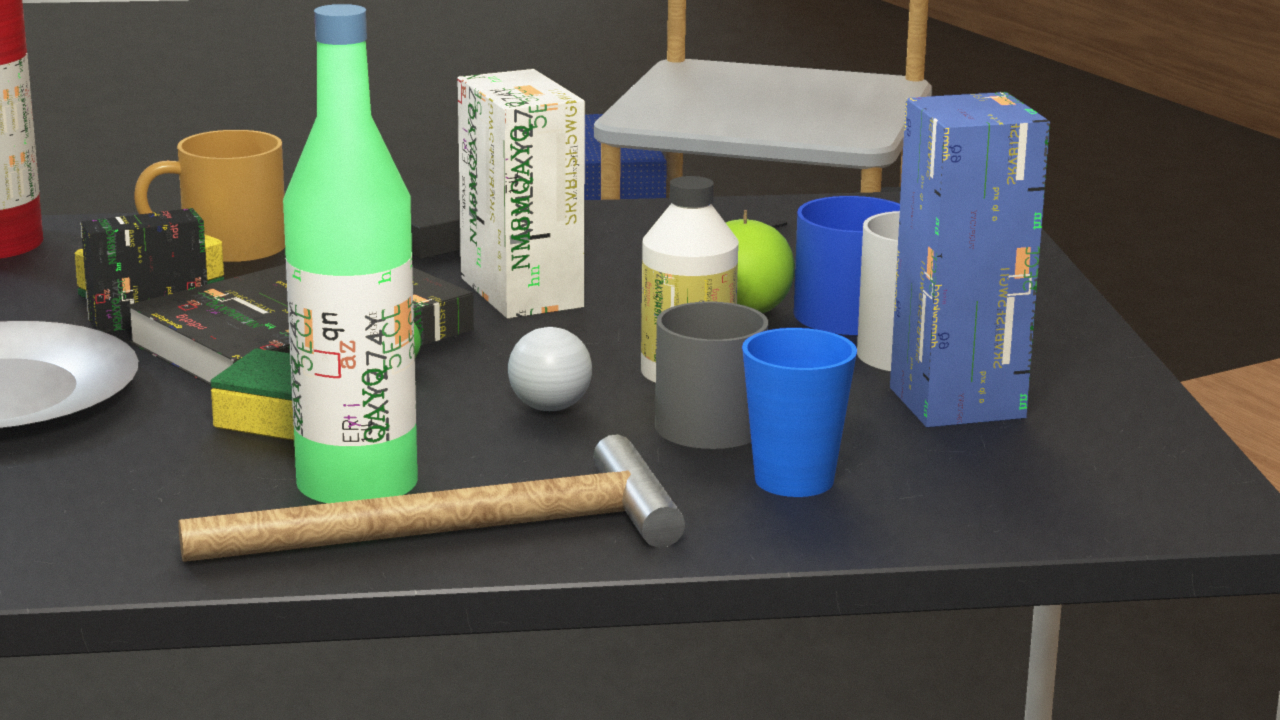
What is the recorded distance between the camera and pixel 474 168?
1756mm

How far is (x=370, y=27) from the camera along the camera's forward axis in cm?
578.5

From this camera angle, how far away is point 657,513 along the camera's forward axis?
54.24 inches

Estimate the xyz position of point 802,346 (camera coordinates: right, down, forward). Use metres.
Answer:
(0.103, -0.009, 1.478)

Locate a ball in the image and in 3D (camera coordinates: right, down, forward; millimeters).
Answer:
(550, 369), at (-59, 6, 1544)

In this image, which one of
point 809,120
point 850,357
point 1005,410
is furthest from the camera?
point 809,120

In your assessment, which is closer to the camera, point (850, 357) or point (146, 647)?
point (146, 647)

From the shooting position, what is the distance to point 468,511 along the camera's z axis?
1.39 meters

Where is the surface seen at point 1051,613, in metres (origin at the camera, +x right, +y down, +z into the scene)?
(0.427, 0.263, 2.421)

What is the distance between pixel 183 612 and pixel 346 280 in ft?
0.71

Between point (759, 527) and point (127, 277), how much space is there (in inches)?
21.68

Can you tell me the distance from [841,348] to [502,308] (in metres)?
0.36

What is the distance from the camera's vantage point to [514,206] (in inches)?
67.31

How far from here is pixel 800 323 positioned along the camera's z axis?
1738mm

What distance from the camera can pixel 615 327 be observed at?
1726 millimetres

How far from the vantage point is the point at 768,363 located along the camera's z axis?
4.662ft

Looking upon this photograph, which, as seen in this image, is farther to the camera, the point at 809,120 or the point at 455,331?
the point at 809,120

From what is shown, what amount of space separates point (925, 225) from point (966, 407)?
12.8 centimetres
